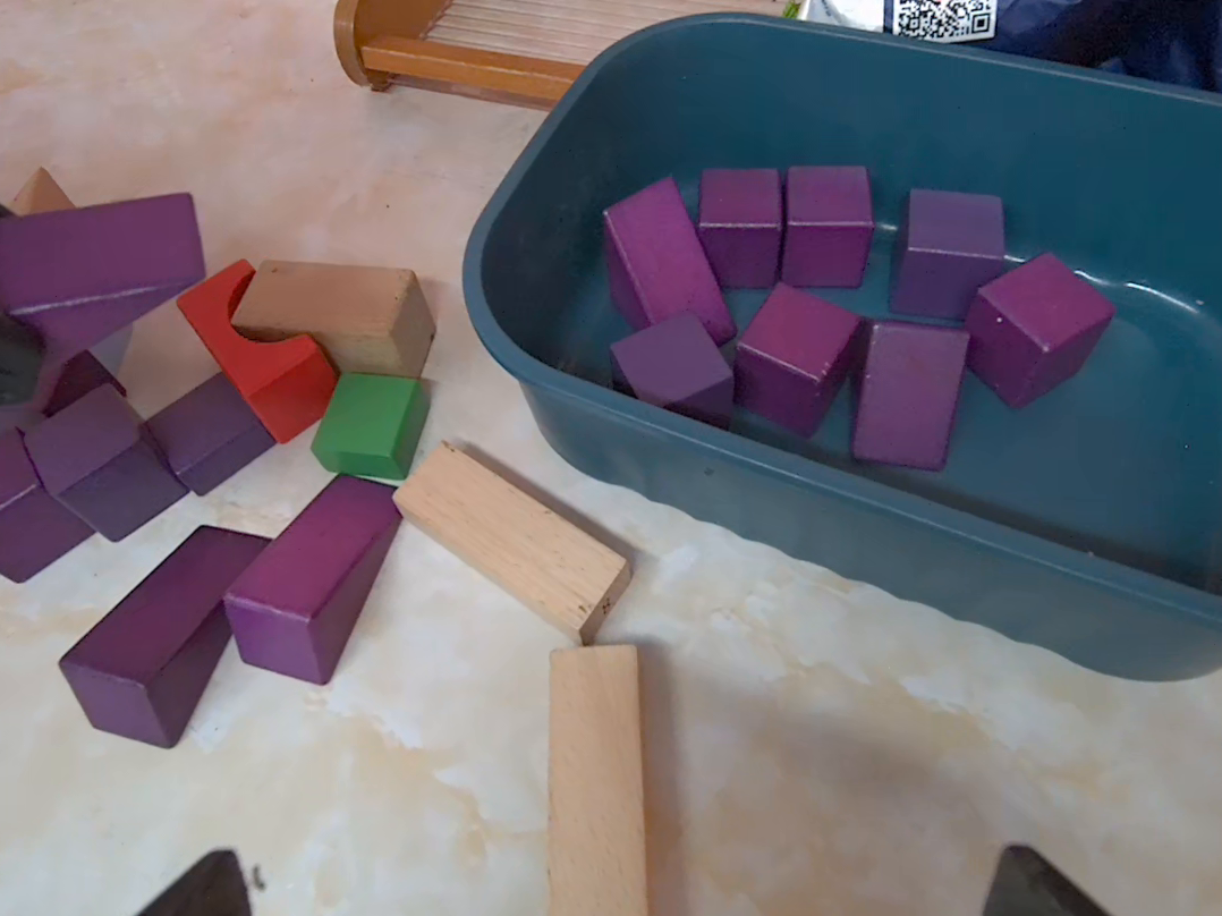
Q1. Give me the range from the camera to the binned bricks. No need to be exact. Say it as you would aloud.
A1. nine inches

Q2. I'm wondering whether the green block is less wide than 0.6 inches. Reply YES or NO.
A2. NO

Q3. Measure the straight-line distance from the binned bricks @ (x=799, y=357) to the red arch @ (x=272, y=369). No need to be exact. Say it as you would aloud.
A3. seven inches

